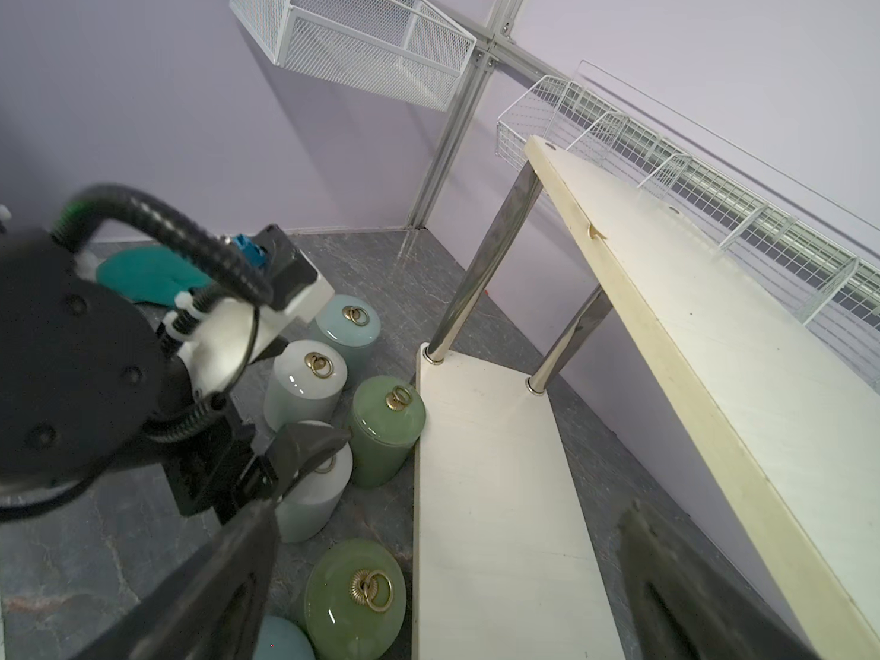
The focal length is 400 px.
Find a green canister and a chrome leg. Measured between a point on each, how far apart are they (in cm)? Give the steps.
Green canister: pixel (386, 415), depth: about 40.3 cm
Chrome leg: pixel (596, 308), depth: about 50.1 cm
Gap in the image plane: about 26.8 cm
Depth gap = 50.1 - 40.3 = 9.8 cm
Total distance = sqrt(gap in the image plane^2 + depth gap^2) = sqrt(26.8^2 + 9.8^2) = 28.5 cm
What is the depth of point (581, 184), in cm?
31.8
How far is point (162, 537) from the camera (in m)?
0.332
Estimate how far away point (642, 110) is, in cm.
60.4
